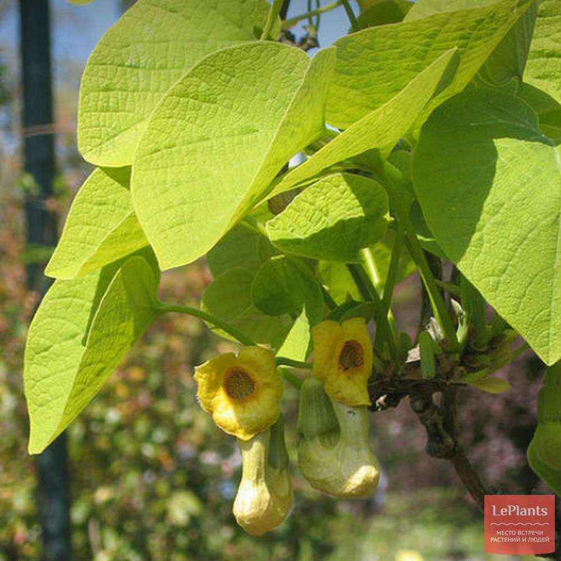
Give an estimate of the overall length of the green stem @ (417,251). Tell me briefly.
Measured along its longest side, the green stem @ (417,251) is about 7.0 centimeters.

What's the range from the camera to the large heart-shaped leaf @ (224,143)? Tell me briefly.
The camera sees the large heart-shaped leaf @ (224,143) at a depth of 34.9 centimeters.

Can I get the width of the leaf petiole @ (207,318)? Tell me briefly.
A gripper closing on the leaf petiole @ (207,318) needs an opening of about 0.3 centimeters.

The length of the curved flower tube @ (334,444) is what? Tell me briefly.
The real-world length of the curved flower tube @ (334,444) comes to approximately 4.2 centimeters.

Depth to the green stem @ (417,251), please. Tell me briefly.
Relative to the camera, the green stem @ (417,251) sits at a depth of 42.6 centimeters.

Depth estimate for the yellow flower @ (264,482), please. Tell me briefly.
The camera sees the yellow flower @ (264,482) at a depth of 40.3 centimeters.

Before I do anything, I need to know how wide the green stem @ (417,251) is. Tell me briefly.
The breadth of the green stem @ (417,251) is about 0.4 centimeters.

